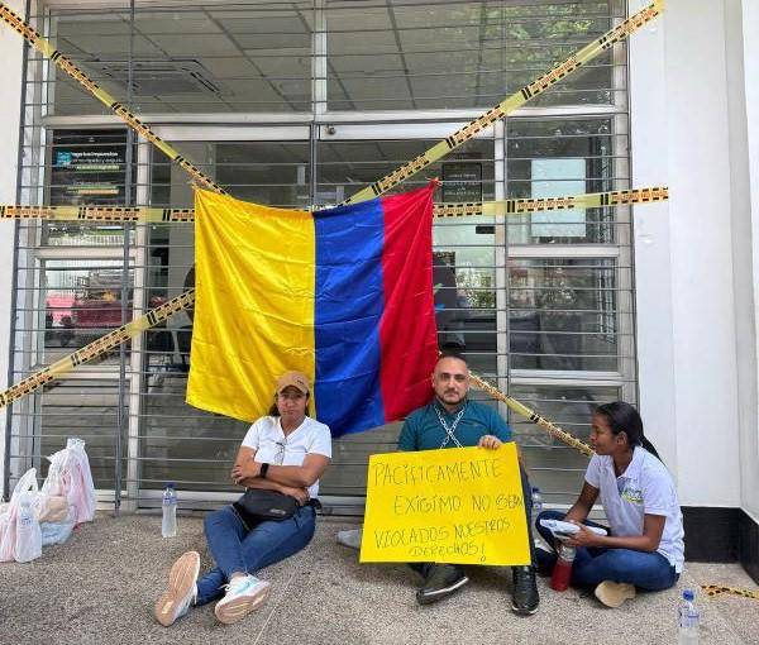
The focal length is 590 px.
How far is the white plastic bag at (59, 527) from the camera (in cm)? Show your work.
Endpoints: (72, 507), (43, 546)
True size ≈ 29.1 cm
Size in pixels = √((72 - 43)² + (546 - 507)²) = 49 px
Depth = focal length × true size / size in pixels = 590 × 29.1 / 49 = 350.4 cm
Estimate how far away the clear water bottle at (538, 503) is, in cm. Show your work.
Endpoints: (535, 486), (535, 521)
True size ≈ 20.8 cm
Size in pixels = 521 - 486 = 35 px
Depth = focal length × true size / size in pixels = 590 × 20.8 / 35 = 350.6 cm
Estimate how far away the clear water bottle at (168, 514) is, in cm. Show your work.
Endpoints: (169, 483), (168, 538)
True size ≈ 34.1 cm
Size in pixels = √((169 - 168)² + (538 - 483)²) = 55 px
Depth = focal length × true size / size in pixels = 590 × 34.1 / 55 = 365.8 cm
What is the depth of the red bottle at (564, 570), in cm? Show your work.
Endpoints: (567, 545), (558, 591)
True size ≈ 23.3 cm
Size in pixels = √((567 - 558)² + (591 - 545)²) = 47 px
Depth = focal length × true size / size in pixels = 590 × 23.3 / 47 = 292.5 cm
